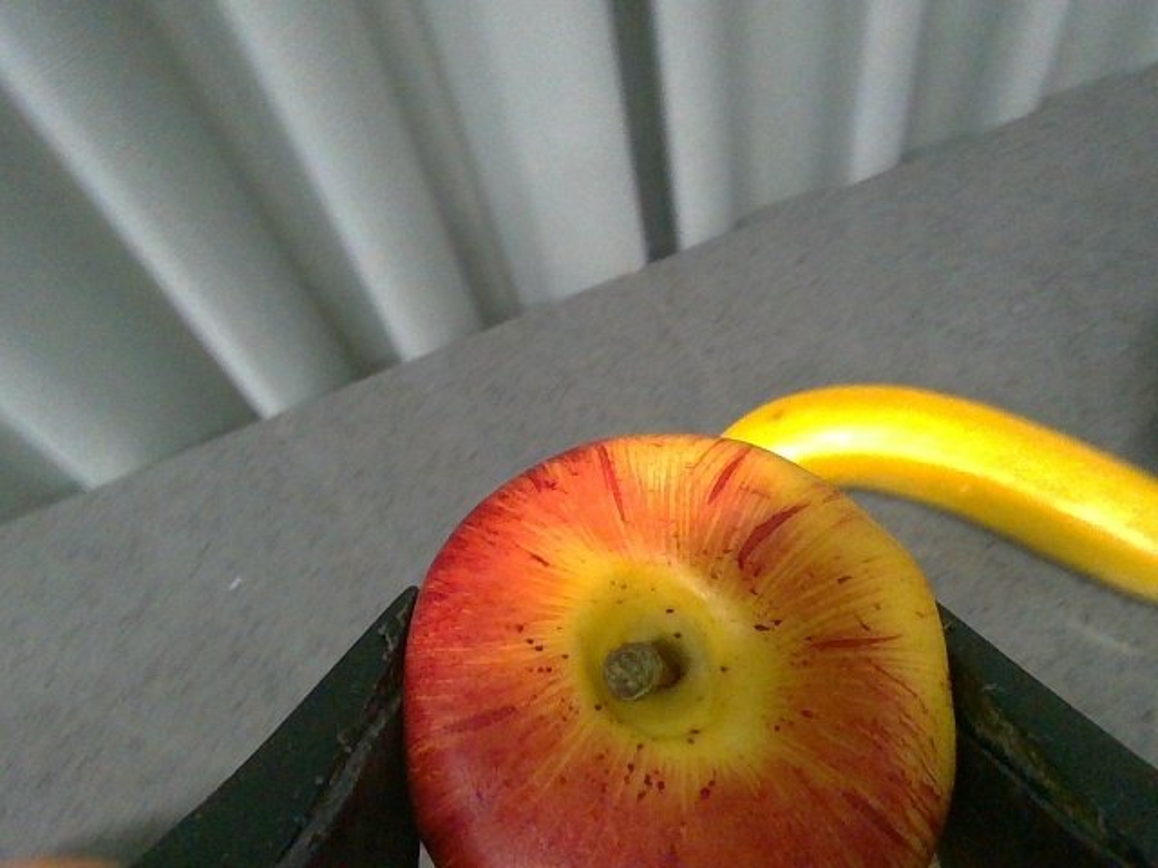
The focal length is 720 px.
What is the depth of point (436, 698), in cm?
7.4
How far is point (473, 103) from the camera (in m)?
0.353
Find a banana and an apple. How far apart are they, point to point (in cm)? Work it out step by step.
Banana: at (977, 472), depth: about 25.8 cm
Apple: at (681, 662), depth: about 7.7 cm
Difference across the image: about 13.4 cm
Depth difference = 25.8 - 7.7 = 18.1 cm
Straight-line distance = sqrt(difference across the image^2 + depth difference^2) = sqrt(13.4^2 + 18.1^2) = 22.5 cm
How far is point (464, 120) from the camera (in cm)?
35.9
